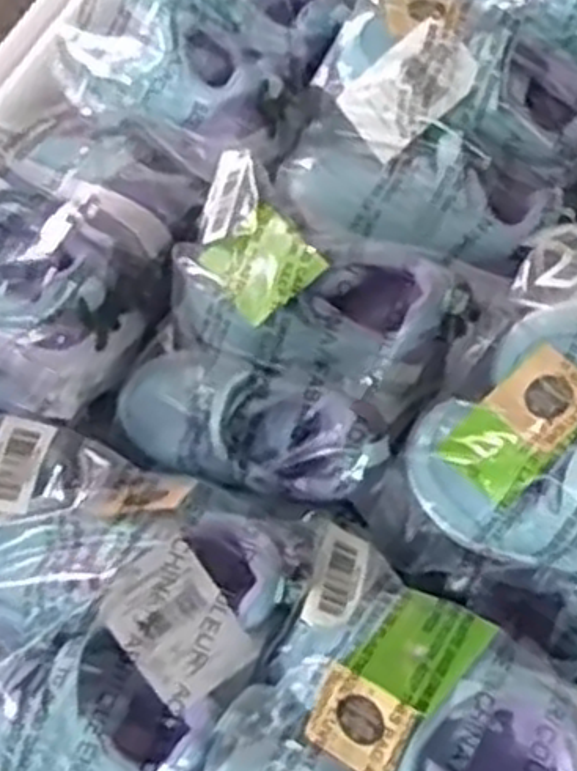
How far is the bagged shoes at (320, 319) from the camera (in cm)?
55.9
